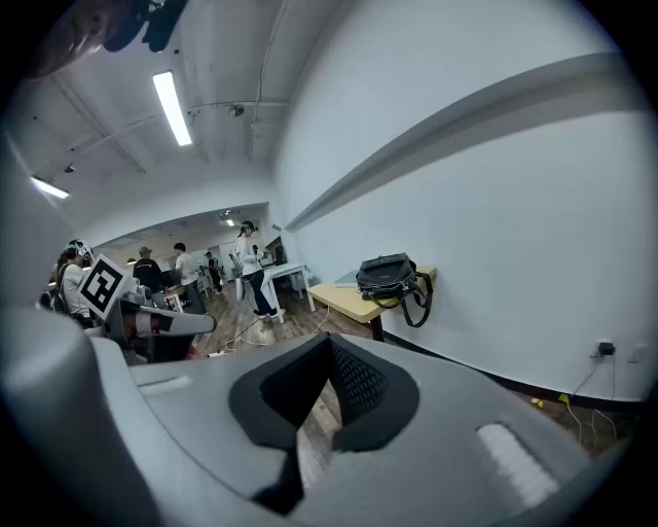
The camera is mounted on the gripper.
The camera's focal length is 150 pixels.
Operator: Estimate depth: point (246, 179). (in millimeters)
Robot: Approx. 2690 millimeters.
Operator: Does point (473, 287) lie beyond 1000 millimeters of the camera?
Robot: No.
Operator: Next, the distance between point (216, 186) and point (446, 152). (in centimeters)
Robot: Approx. 346.2 centimeters.
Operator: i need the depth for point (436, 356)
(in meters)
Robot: Approx. 0.891 meters.
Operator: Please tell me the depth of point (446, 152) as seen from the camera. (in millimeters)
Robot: Approx. 541 millimeters.
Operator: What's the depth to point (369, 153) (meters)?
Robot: Approx. 0.795 meters.
